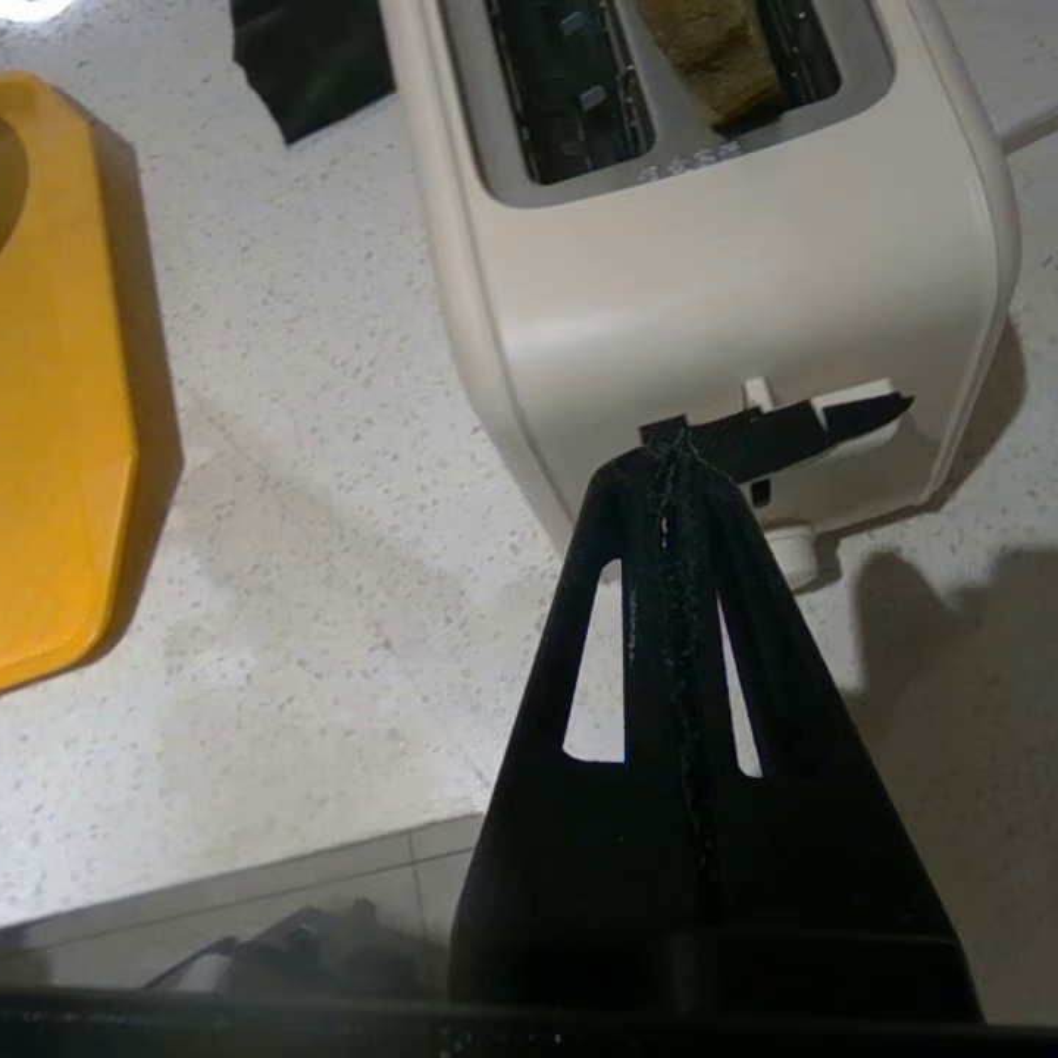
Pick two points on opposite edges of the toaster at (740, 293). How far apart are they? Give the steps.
Actual span ≈ 12.2 cm
Endpoints: (441, 293), (1011, 293)
Apparent span = 1011 − 441 = 570 px
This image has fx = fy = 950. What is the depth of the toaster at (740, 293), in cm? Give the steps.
Distance from the camera = focal length × actual span ÷ apparent span = 950 × 12.2 ÷ 570 = 20.3 cm
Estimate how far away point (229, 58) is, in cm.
46.0
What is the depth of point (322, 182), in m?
0.430
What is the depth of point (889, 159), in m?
0.194
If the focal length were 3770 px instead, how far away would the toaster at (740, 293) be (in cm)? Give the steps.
Distance from the camera = focal length × actual span ÷ apparent span = 3770 × 12.2 ÷ 570 = 80.7 cm
